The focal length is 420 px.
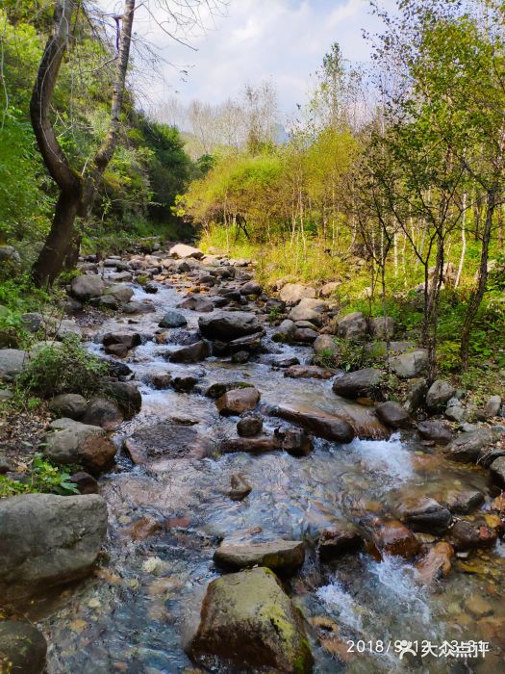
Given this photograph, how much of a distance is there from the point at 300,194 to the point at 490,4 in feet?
40.9

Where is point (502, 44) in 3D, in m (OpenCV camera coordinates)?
(4.25, -4.96, 7.08)

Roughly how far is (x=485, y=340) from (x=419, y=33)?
6332 millimetres

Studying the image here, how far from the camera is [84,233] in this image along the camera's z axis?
11.2 meters

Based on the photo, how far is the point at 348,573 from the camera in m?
3.68

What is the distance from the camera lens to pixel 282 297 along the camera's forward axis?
15539mm

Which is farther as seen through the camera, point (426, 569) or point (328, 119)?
point (328, 119)

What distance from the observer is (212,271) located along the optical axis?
21.9 meters

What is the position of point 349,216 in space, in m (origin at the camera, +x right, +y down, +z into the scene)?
(4.54, -5.65, 19.48)

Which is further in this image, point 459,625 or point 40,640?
point 459,625

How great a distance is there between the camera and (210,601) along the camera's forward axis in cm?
298

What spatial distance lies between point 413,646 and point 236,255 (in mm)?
25689

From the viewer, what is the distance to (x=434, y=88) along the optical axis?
7039mm

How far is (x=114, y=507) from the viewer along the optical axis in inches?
163

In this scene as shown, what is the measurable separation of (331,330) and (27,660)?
9534 mm

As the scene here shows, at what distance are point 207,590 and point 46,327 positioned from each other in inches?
213

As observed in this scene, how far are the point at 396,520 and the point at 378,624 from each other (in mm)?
1303

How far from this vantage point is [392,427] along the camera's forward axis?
6.46m

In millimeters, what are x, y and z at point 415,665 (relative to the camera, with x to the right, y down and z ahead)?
(1137, 2297, 2912)

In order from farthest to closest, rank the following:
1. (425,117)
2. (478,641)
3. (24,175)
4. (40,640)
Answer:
(24,175), (425,117), (478,641), (40,640)

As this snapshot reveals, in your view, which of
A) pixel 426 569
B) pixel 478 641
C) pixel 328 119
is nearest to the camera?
pixel 478 641

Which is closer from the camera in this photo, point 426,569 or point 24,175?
point 426,569

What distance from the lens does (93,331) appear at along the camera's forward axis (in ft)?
32.3
